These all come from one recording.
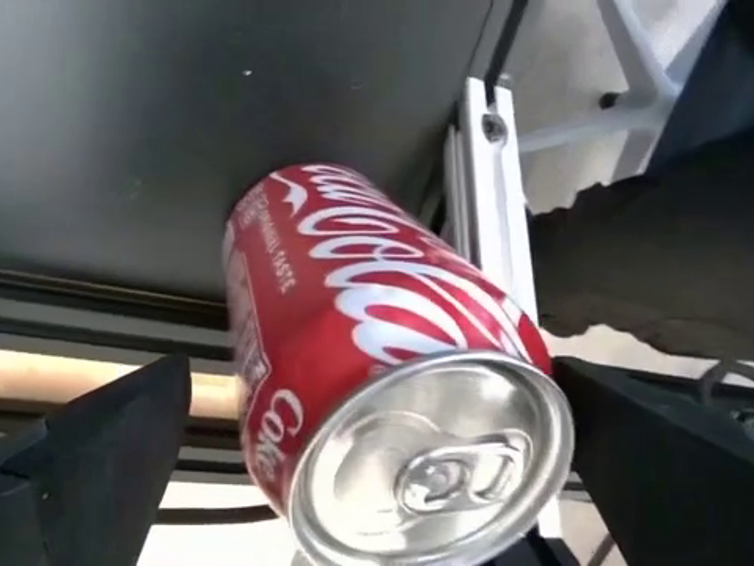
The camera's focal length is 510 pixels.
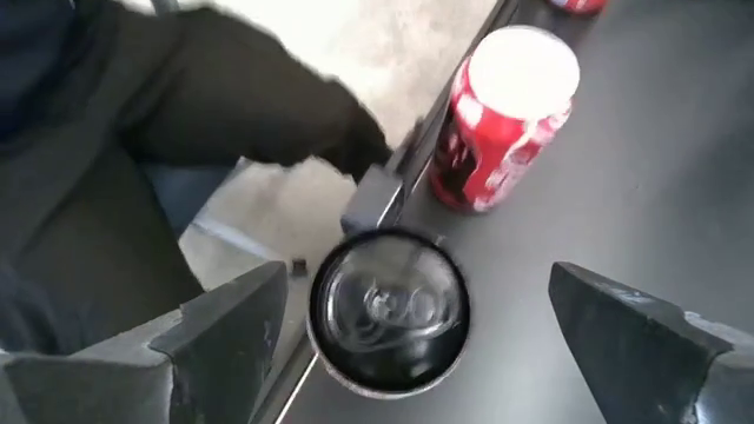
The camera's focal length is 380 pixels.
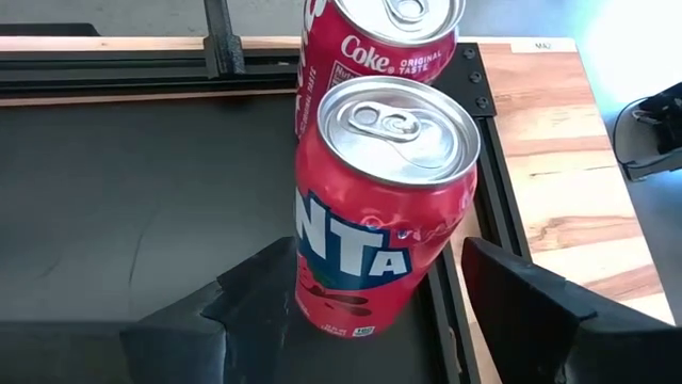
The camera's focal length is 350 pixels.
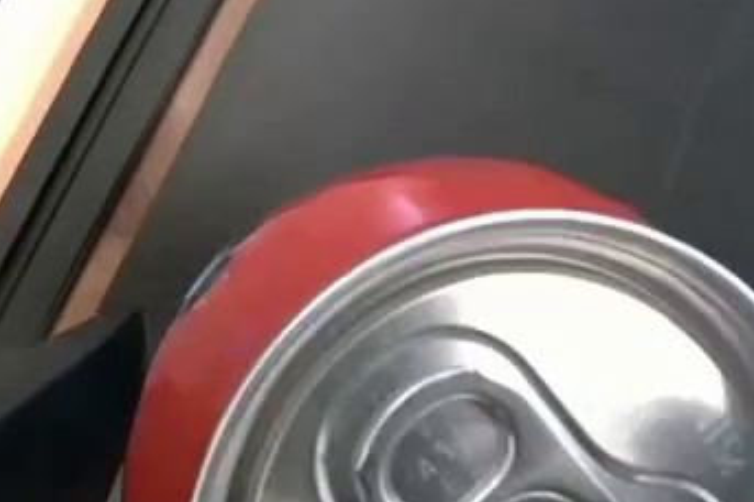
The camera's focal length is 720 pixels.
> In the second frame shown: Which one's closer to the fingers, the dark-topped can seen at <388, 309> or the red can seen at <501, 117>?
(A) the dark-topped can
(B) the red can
A
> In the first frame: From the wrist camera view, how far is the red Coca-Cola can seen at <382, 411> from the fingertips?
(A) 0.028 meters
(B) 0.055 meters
A
